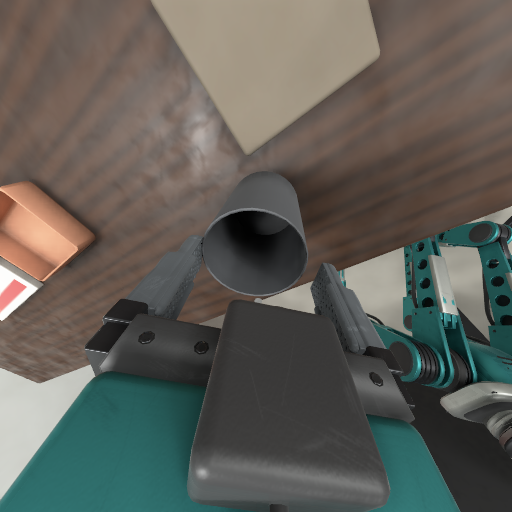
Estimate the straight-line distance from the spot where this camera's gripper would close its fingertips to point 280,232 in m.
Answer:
0.10

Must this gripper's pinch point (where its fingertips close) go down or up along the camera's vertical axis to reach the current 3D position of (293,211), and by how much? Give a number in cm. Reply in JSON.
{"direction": "up", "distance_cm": 4.0}

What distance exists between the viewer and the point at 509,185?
0.639 ft

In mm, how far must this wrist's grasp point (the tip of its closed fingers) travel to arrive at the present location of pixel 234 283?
32

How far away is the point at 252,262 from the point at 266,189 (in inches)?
3.07

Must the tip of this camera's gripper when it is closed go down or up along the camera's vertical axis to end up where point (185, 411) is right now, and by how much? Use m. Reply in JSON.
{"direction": "down", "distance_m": 0.032}

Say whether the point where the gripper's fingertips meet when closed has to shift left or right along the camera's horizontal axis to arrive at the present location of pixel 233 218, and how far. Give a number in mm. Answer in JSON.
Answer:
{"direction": "left", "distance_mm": 31}

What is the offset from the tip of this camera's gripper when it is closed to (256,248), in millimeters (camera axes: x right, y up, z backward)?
(-3, 15, -68)

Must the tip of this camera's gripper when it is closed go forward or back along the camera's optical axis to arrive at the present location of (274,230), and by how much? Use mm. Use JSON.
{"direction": "forward", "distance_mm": 91}

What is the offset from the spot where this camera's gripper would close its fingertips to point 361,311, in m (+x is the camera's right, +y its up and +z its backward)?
(0.058, -0.026, 0.046)

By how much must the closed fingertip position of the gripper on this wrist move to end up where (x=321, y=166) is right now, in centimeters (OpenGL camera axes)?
(6.6, 10.1, -4.5)

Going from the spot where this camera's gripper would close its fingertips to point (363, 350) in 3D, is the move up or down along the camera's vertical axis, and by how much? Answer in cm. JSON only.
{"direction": "down", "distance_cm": 3.8}

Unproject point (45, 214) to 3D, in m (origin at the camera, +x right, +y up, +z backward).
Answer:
(-0.267, 0.053, -0.245)

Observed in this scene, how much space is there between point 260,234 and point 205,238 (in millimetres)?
123

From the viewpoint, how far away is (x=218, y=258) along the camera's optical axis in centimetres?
17.4

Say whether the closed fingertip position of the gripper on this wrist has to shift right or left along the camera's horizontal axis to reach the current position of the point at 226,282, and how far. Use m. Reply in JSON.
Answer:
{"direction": "left", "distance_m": 0.029}

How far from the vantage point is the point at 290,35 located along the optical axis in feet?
0.48

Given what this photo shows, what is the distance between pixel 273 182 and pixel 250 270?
0.283ft

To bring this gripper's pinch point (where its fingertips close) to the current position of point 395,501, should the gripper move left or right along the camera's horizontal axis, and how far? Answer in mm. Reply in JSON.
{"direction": "right", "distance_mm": 27}

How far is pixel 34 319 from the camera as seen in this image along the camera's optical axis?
45.3cm
